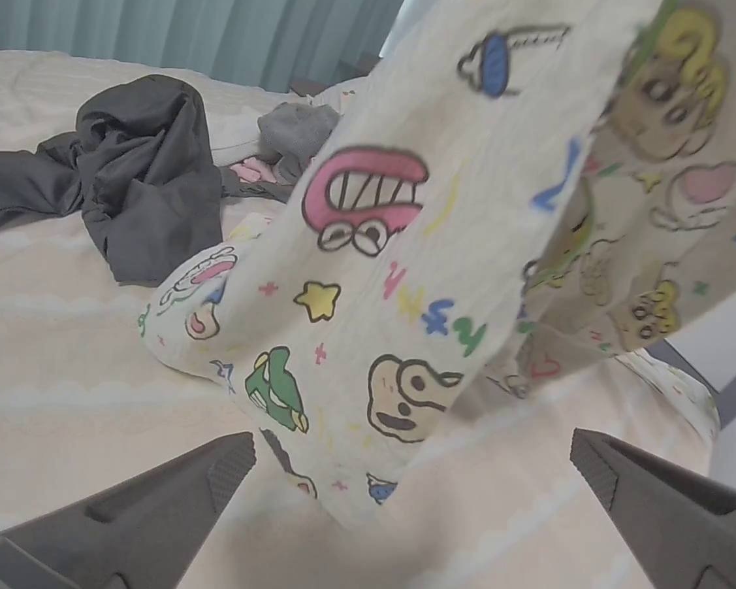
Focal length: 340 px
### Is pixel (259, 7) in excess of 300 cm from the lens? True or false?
false

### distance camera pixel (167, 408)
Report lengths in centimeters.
I'd say 19 cm.

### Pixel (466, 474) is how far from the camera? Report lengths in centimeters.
Roughly 22 cm from the viewpoint.

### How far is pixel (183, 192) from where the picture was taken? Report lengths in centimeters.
Pixel (183, 192) sits about 28 cm away.

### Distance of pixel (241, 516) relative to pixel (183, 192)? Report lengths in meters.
About 0.26 m.

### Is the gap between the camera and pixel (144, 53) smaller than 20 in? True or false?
false

